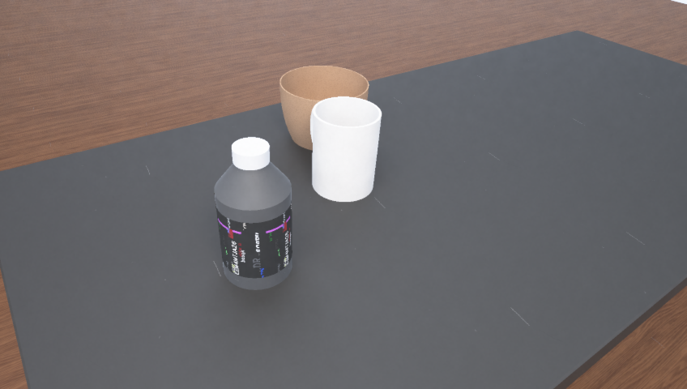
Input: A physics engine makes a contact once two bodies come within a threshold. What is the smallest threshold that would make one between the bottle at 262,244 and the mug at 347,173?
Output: 0.095 meters.
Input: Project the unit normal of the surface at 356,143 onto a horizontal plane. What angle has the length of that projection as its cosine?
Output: 0°.
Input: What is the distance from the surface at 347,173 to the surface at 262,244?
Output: 0.156 meters.
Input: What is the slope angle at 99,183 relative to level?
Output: 0°.
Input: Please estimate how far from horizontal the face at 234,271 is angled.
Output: 89°.
